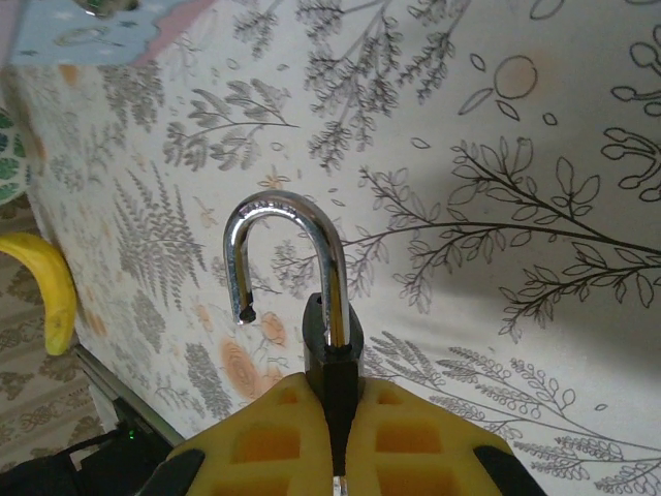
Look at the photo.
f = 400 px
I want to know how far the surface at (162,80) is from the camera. approximately 19 centimetres
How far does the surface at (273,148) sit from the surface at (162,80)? approximately 9 centimetres
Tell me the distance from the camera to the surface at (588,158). approximately 8 centimetres
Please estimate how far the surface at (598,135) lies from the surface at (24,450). approximately 86 centimetres
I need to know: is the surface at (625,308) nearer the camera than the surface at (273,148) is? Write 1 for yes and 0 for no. 1
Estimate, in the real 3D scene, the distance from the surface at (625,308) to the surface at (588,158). approximately 3 centimetres
